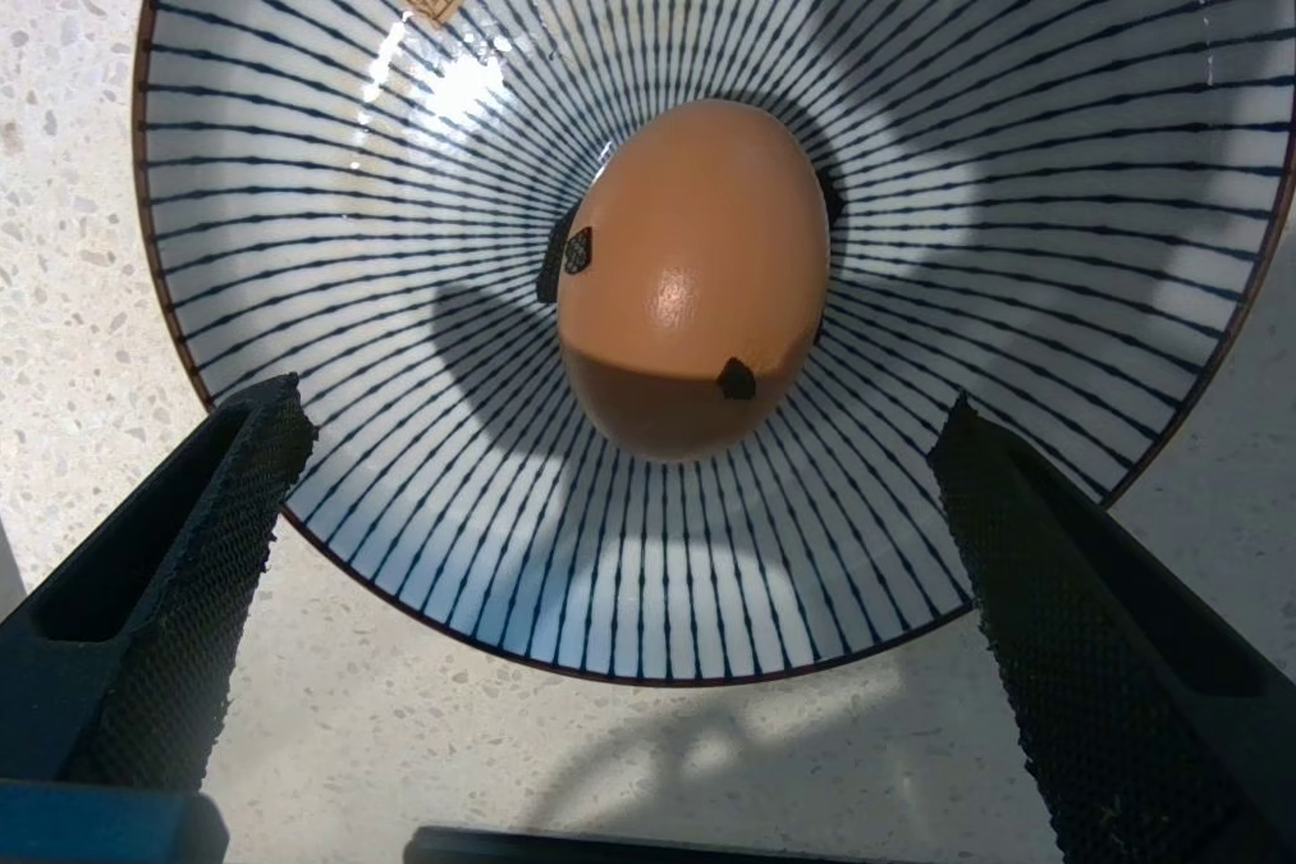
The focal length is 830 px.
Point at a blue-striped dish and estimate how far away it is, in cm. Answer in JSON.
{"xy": [1053, 138], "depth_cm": 13.4}
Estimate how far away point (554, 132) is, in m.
0.149
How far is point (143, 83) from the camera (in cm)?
13.1
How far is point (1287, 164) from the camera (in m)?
0.116
